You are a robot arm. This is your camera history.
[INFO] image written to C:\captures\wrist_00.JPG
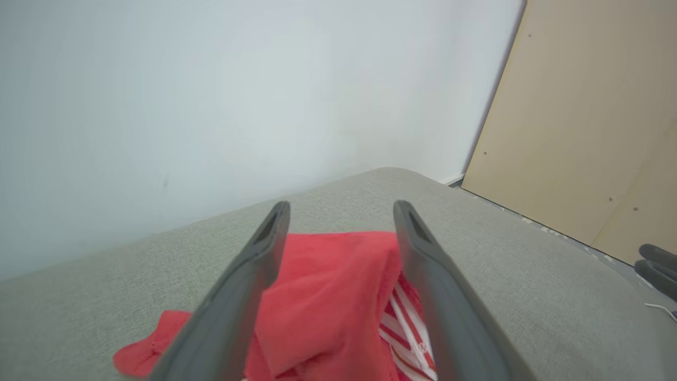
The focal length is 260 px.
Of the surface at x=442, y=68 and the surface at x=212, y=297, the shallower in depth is the surface at x=212, y=297.
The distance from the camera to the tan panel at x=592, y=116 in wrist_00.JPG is 86.2 cm.
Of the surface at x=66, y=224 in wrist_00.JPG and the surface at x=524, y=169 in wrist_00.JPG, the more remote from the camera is the surface at x=524, y=169 in wrist_00.JPG.
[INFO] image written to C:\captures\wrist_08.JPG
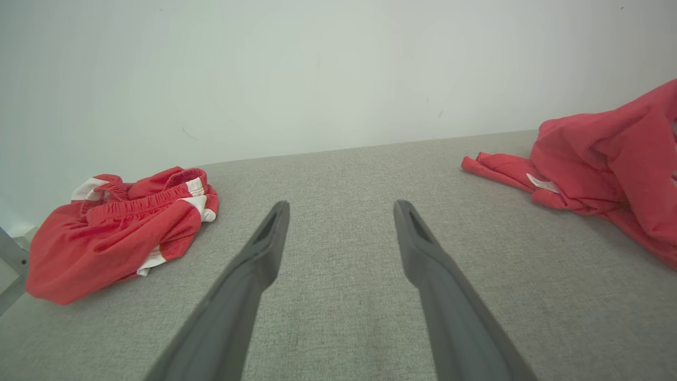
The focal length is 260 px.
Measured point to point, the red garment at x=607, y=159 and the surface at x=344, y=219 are 24.4 cm apart.
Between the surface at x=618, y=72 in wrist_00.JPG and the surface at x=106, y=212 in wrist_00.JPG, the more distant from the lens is the surface at x=618, y=72 in wrist_00.JPG.
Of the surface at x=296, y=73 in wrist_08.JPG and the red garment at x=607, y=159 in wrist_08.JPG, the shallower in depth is the red garment at x=607, y=159 in wrist_08.JPG.
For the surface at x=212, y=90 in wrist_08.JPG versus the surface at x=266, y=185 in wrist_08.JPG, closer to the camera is the surface at x=266, y=185 in wrist_08.JPG.
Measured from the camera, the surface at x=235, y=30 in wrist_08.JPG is 49.1 cm away.
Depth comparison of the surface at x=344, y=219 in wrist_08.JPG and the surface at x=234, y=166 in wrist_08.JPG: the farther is the surface at x=234, y=166 in wrist_08.JPG.
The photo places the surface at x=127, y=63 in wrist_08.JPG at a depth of 50.5 cm.
